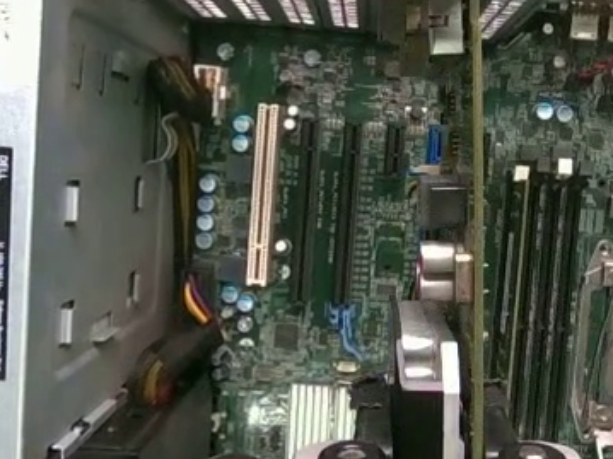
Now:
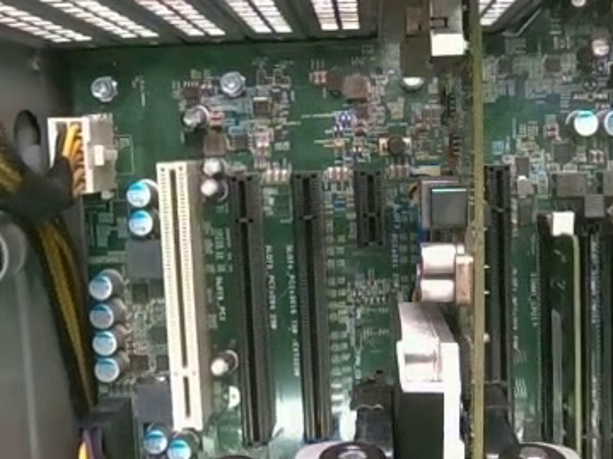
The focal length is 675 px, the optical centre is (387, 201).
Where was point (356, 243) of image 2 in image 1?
[382, 174]
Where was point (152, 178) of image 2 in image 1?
[251, 114]
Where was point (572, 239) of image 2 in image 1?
[526, 183]
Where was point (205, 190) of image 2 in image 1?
[287, 125]
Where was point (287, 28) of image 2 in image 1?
[356, 25]
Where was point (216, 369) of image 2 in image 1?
[278, 247]
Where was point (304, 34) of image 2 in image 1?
[365, 31]
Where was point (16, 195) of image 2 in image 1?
[190, 103]
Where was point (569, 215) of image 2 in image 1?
[526, 168]
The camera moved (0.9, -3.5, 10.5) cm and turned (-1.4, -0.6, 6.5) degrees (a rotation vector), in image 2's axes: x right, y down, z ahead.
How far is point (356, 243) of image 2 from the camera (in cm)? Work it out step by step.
In image 1: (382, 174)
Lens distortion: small
Without the rotation = (382, 174) rotated by (1.4, 0.6, -6.5) degrees = (385, 158)
Disparity in y = 158 - 243 = -85 px
Pixels from centre = 158 - 201 = -43 px
Depth = (focal length × move down - pixels from centre × move ahead) / disparity = (675 × (-3.5) - (-43) × 10.5) / (-85) = (-2362.5 - (-451.5)) / (-85) = -1911 / (-85) = 22.5 cm
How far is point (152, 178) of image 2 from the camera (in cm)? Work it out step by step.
In image 1: (251, 114)
Lens distortion: small
Without the rotation = (251, 114) rotated by (1.4, 0.6, -6.5) degrees = (248, 113)
Disparity in x = 248 - 152 = 96 px
Pixels from centre = 248 - 387 = -139 px
Depth = (focal length × move right - pixels from centre × move ahead) / disparity = (675 × 0.9 - (-139) × 10.5) / 96 = (607.5 - (-1459.5)) / 96 = 2067 / 96 = 21.5 cm
